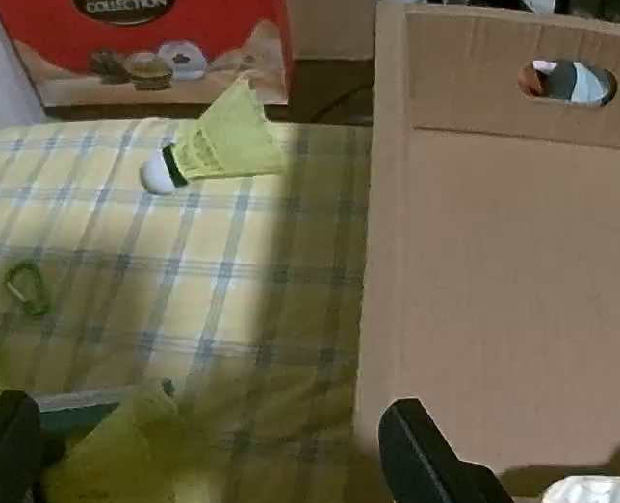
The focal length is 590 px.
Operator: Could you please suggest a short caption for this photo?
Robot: Yellow shuttlecock beside a cardboard box
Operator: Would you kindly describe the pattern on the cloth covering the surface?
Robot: The cloth has a plaid pattern of blue and white lines on a yellow background.
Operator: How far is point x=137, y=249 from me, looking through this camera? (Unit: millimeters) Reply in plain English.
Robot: The camera is separated from point x=137, y=249 by 320mm.
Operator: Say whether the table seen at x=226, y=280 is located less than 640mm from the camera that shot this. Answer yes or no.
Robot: Yes.
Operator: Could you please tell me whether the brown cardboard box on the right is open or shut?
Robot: Open at the top
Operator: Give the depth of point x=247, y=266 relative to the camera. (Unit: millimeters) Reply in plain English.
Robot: The range from the camera to point x=247, y=266 is 310mm.
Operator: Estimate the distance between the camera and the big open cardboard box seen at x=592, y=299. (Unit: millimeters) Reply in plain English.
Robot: Along the camera's viewing axis, the big open cardboard box seen at x=592, y=299 is 284mm out.
